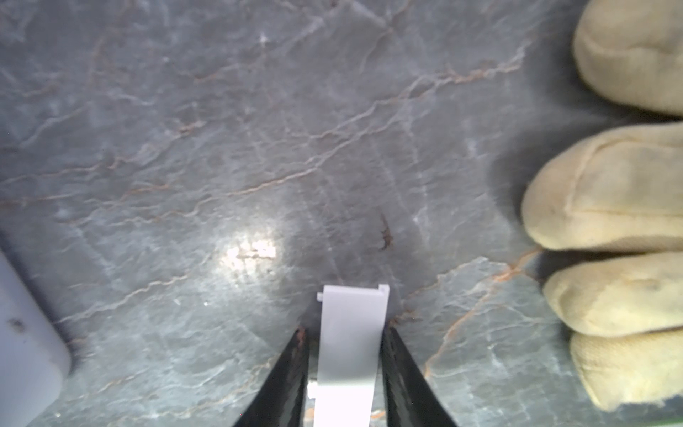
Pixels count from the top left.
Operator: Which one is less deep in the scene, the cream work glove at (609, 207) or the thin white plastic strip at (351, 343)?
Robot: the cream work glove
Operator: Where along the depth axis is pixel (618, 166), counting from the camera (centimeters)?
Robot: 6.2 cm
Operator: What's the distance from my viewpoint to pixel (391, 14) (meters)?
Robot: 0.067 m
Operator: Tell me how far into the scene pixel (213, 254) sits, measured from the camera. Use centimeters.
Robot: 8.6 cm
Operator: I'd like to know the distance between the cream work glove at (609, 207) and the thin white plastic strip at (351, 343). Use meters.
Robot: 0.091 m
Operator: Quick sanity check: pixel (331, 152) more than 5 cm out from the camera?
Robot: yep
